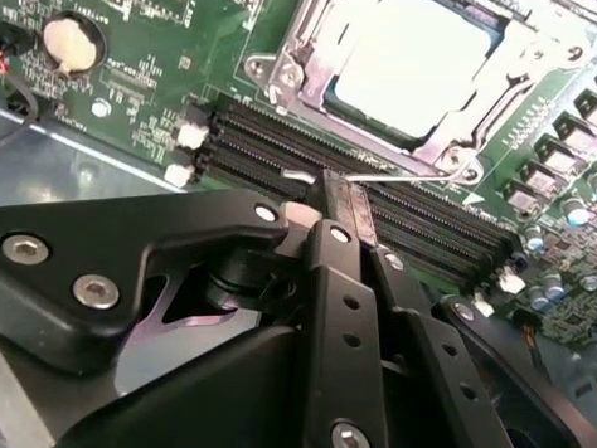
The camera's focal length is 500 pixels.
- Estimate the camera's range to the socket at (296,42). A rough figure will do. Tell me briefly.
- Estimated at 7 in.
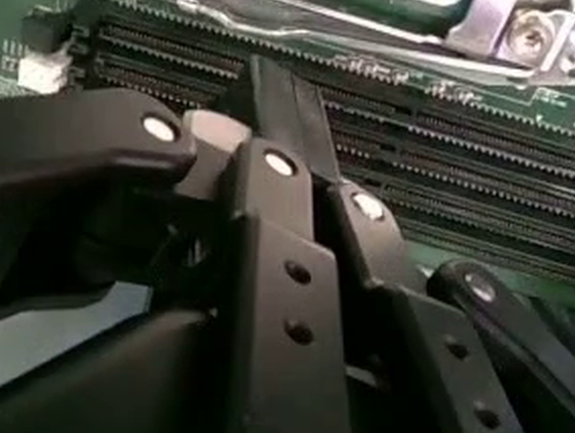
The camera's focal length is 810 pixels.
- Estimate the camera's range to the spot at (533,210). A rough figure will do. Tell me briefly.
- Estimated at 8 in.
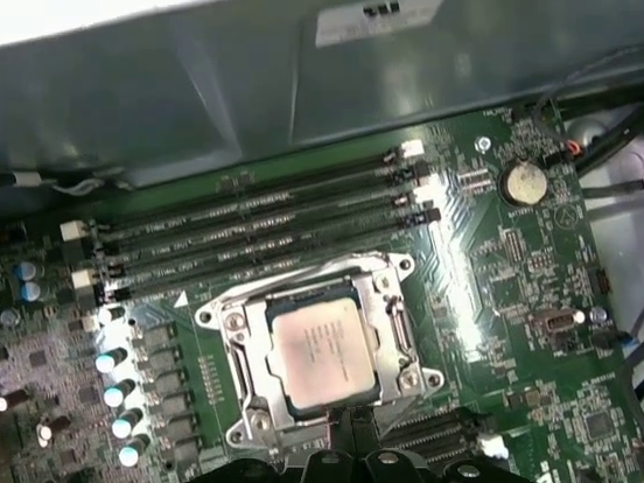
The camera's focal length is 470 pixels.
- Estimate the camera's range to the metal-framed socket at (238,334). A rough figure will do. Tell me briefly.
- Estimated at 8 in.
